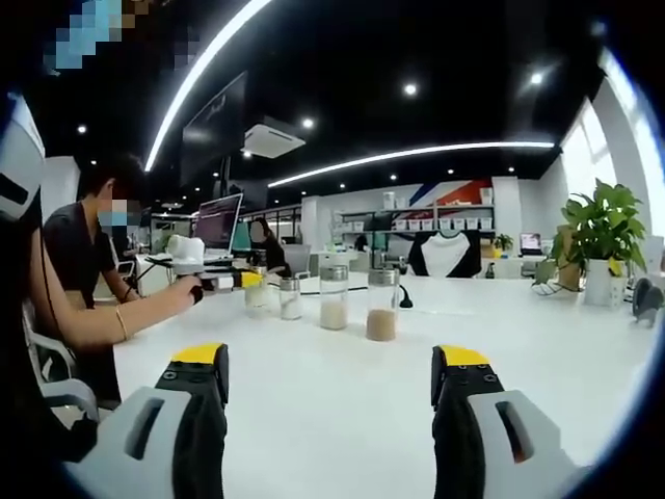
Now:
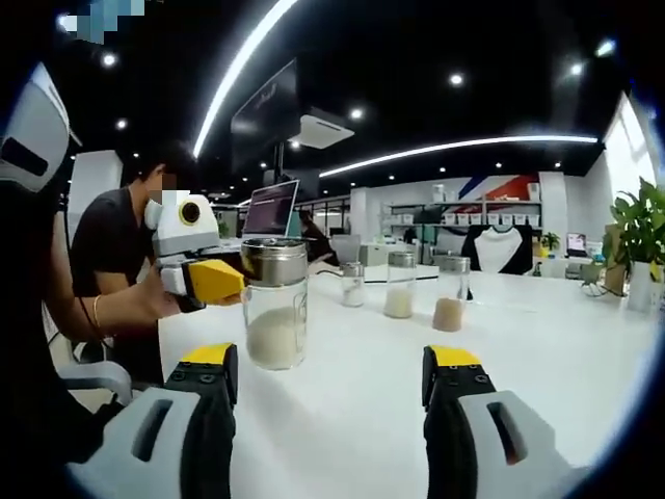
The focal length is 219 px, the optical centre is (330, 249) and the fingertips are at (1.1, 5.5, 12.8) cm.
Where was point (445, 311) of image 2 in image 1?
[377, 321]
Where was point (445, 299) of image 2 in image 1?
[376, 311]
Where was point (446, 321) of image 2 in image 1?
[379, 331]
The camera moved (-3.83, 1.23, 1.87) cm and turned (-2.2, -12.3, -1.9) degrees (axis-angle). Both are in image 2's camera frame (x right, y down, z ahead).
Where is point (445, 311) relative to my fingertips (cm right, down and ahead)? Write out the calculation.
Same point in image 1: (377, 321)
Lens distortion: too large to triangulate
Depth by eye ≈ 31.0 cm
Right of the camera ≈ 18.7 cm
Down from the camera ≈ 10.1 cm
Offset = (right, down, depth) − fingertips = (18.7, 10.1, 31.0) − (1.1, 5.5, 12.8) = (17.6, 4.6, 18.2) cm
Would closing now pinch that exact spot? no
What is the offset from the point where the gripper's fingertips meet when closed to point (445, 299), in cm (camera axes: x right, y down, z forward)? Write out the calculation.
Same point in image 1: (376, 311)
Lens distortion: too large to triangulate
Depth by eye ≈ 31.1 cm
Right of the camera ≈ 18.5 cm
Down from the camera ≈ 8.2 cm
Offset = (right, down, depth) − fingertips = (18.5, 8.2, 31.1) − (1.1, 5.5, 12.8) = (17.4, 2.7, 18.3) cm
Would closing now pinch that exact spot? no
